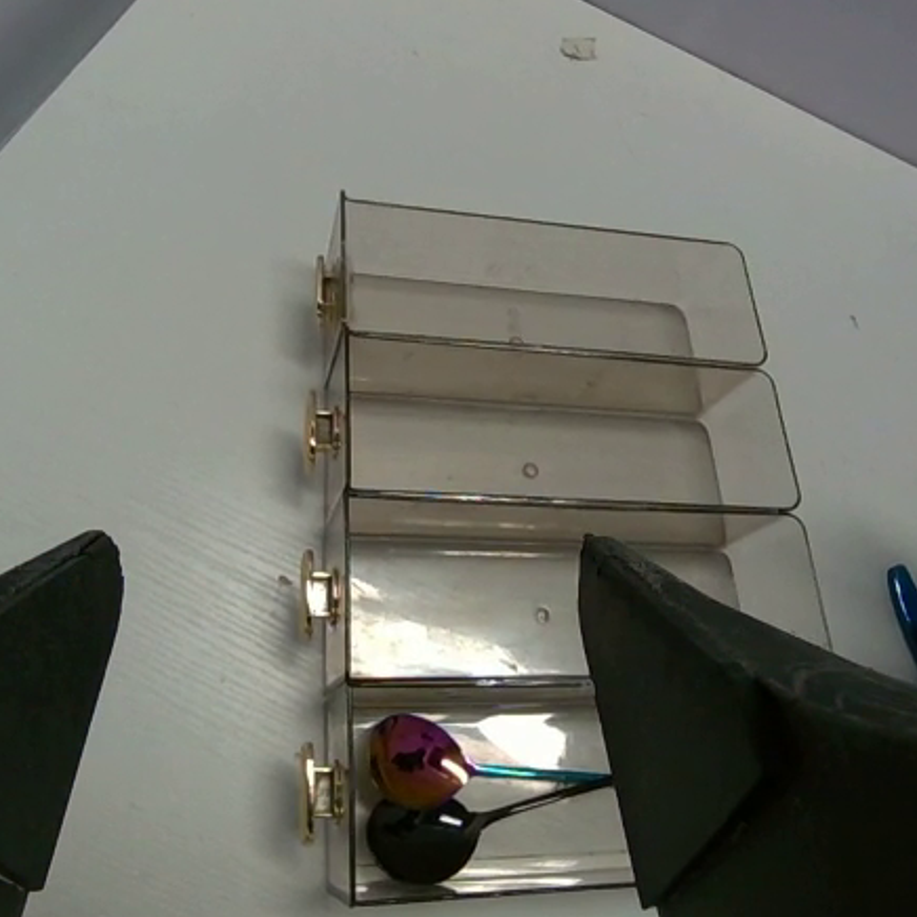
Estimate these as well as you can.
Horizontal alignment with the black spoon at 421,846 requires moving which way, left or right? right
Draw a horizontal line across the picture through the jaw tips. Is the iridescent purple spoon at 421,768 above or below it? below
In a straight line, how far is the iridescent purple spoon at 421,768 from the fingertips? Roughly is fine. 0.23 meters
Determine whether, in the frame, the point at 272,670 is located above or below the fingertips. below
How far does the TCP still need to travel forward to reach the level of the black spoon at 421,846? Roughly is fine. 0.01 meters
